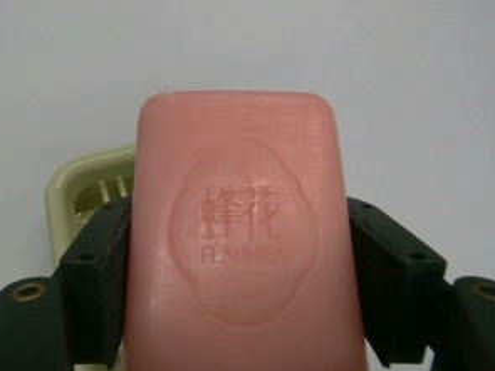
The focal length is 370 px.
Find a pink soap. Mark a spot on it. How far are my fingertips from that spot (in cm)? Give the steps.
Where the fingertips would meet: at (225, 225), depth ≈ 11.4 cm
Pink soap: at (245, 326), depth ≈ 6.6 cm
Ahead = object depth − fingertip depth = 6.6 − 11.4 = -4.8 cm
Right of the fingertips ≈ 0.0 cm
Down from the fingertips ≈ 1.5 cm
Distance = √(ahead² + right² + down²) = √((-4.8)² + 0.0² + 1.5²) = 5.0 cm
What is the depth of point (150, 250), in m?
0.071
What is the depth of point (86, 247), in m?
0.070
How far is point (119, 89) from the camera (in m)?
0.226
